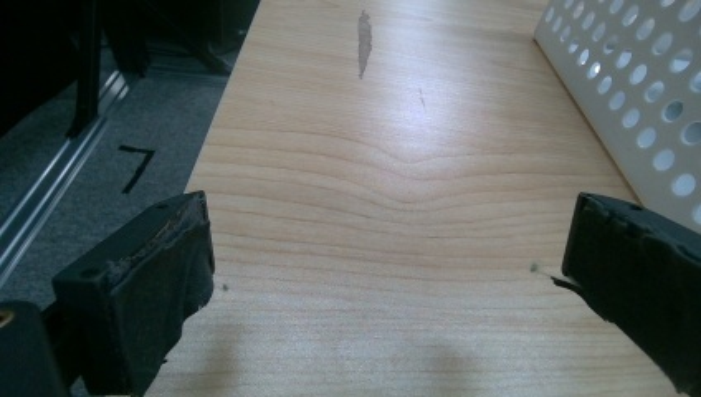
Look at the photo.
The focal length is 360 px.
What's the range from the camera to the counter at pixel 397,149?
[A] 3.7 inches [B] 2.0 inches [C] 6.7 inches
C

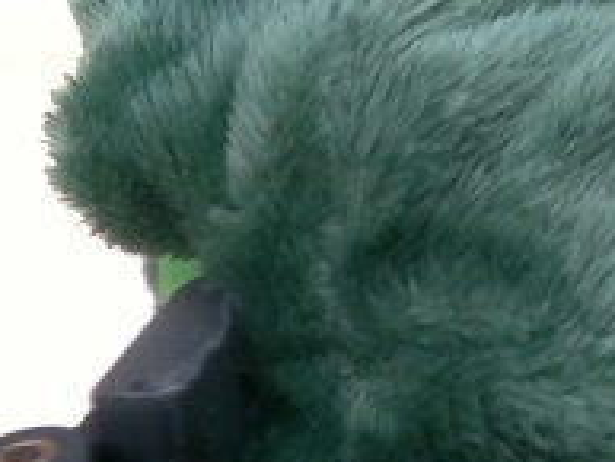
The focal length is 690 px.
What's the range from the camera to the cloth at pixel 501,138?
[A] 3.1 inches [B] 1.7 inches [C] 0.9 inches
A

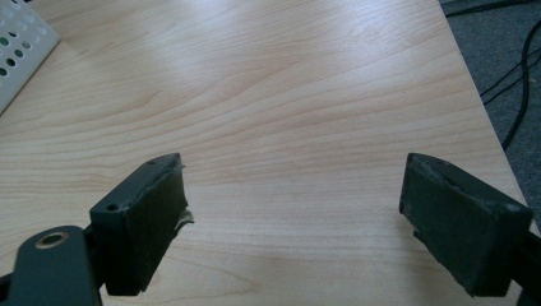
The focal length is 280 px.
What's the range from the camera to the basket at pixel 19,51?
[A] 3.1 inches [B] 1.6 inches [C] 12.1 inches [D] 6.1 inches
C

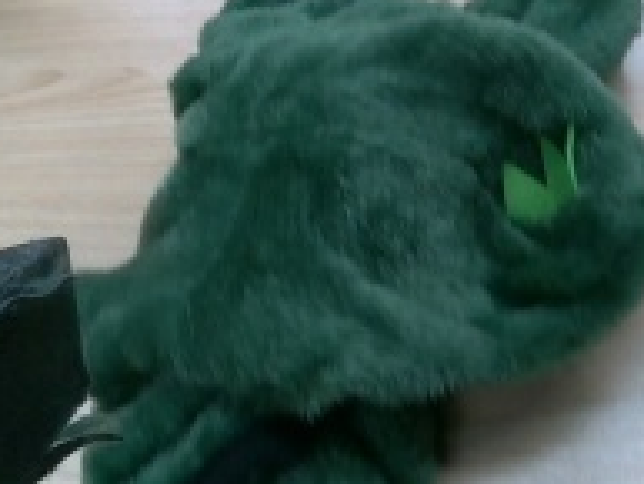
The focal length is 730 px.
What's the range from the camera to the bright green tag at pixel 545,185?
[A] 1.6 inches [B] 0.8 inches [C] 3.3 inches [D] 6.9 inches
D

